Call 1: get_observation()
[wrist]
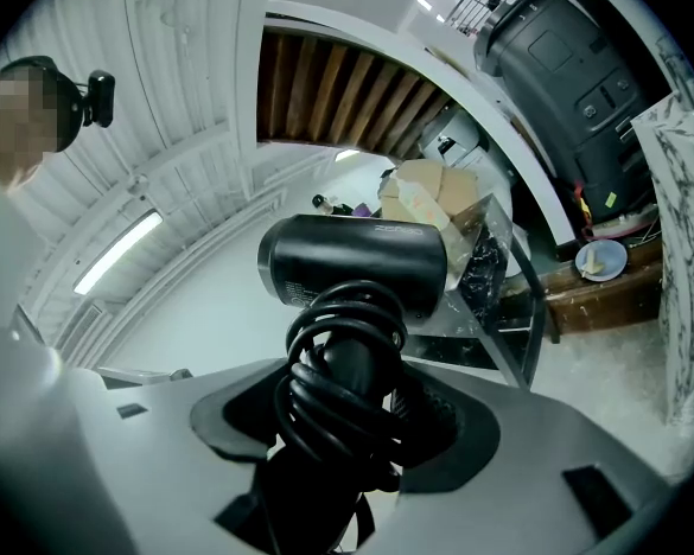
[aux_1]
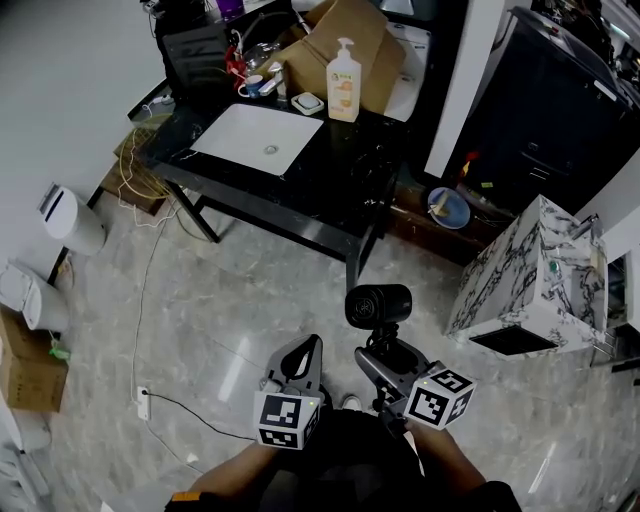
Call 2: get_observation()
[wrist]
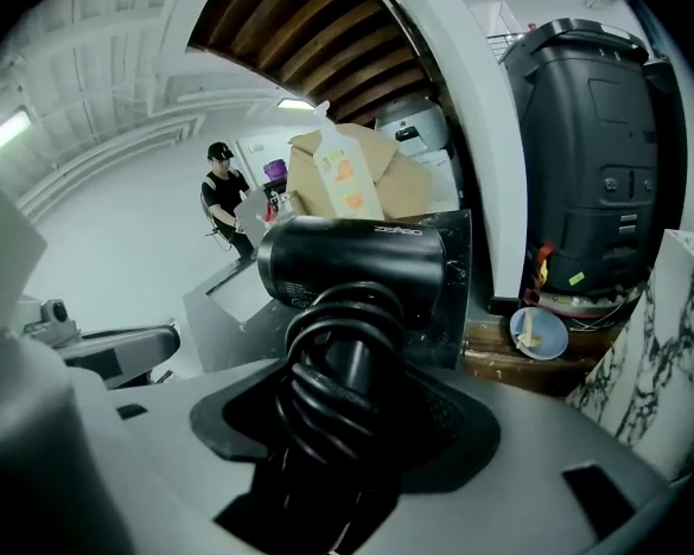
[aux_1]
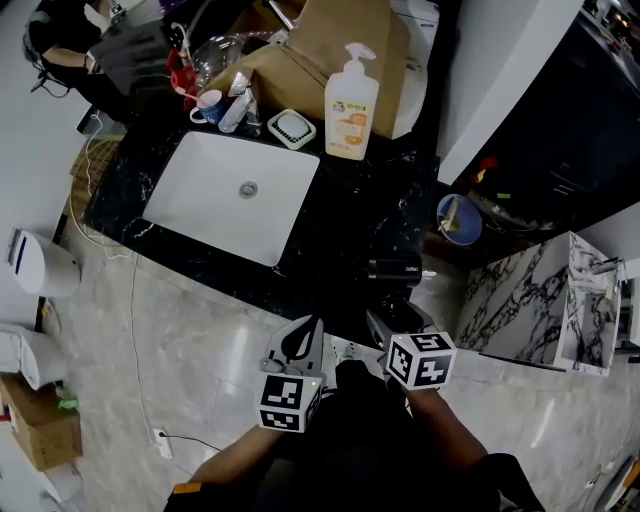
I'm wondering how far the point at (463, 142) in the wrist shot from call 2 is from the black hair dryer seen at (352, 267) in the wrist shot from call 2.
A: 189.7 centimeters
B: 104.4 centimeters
A
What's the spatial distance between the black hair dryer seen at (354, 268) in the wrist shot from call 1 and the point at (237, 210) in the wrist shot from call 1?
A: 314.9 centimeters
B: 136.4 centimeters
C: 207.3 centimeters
A
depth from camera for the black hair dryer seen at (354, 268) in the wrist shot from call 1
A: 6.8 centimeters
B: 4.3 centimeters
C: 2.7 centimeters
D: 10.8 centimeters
D
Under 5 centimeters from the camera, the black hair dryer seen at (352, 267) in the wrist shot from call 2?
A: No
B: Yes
A
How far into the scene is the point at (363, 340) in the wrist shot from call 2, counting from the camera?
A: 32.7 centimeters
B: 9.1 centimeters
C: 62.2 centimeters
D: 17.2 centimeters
B
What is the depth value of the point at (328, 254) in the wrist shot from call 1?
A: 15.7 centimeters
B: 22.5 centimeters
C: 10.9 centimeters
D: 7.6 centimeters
C
